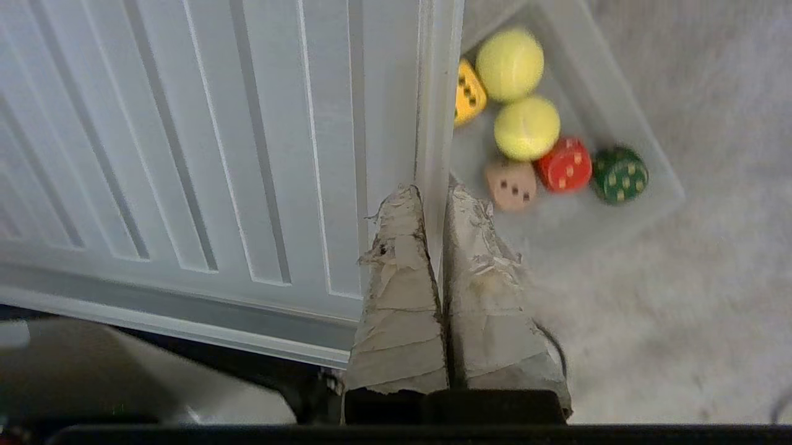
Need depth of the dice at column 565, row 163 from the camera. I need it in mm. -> That's 409 mm.
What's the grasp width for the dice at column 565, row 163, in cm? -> My estimate is 5.5 cm.
